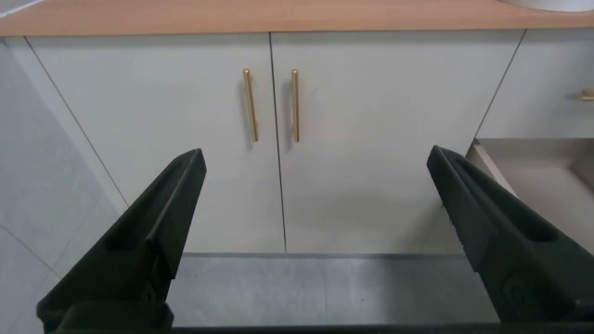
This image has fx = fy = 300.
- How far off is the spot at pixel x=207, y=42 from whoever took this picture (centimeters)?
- That's 47.3 cm.
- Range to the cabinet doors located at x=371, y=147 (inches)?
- About 24.4 in from the camera.
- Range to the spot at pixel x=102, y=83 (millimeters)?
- 530 mm or so.
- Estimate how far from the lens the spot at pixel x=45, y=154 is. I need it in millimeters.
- Around 569 mm.
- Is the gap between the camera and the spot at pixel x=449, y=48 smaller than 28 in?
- yes
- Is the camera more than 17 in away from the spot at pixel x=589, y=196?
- yes
